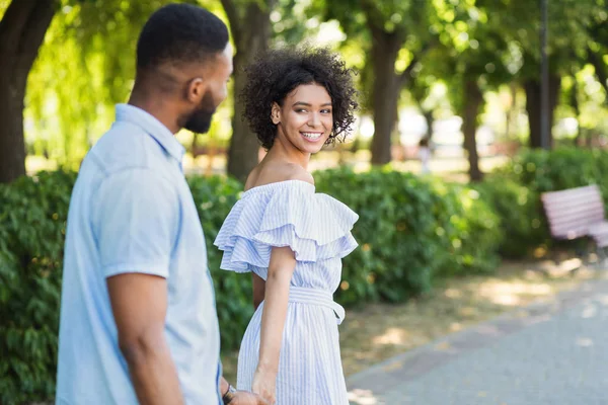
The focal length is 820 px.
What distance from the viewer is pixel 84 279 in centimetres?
176

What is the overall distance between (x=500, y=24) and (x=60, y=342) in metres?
13.7

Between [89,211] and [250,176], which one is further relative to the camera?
[250,176]

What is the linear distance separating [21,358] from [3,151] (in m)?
2.15

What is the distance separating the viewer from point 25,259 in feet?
18.0

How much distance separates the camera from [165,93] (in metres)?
1.86

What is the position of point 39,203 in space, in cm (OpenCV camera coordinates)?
(-178, 0, 552)

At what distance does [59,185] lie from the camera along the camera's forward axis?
18.5 ft

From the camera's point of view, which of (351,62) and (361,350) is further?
(351,62)

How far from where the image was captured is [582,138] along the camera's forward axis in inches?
1464

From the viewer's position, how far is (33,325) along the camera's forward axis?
5457 mm

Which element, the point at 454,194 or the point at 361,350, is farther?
the point at 454,194

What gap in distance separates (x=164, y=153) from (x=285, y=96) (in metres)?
1.14

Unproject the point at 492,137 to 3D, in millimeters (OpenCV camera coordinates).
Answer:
(16416, -5677, 71250)

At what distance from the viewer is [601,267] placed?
11516 mm

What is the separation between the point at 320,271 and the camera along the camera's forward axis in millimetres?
2770

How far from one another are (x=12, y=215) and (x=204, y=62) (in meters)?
3.86

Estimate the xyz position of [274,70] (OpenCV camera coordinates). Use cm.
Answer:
(-11, -47, 292)

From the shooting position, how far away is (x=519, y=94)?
147 ft

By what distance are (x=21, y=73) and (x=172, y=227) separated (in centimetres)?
567

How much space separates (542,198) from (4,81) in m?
7.65

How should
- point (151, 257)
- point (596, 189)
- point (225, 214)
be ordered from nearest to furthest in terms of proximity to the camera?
point (151, 257), point (225, 214), point (596, 189)

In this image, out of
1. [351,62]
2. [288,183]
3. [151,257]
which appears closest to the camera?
[151,257]
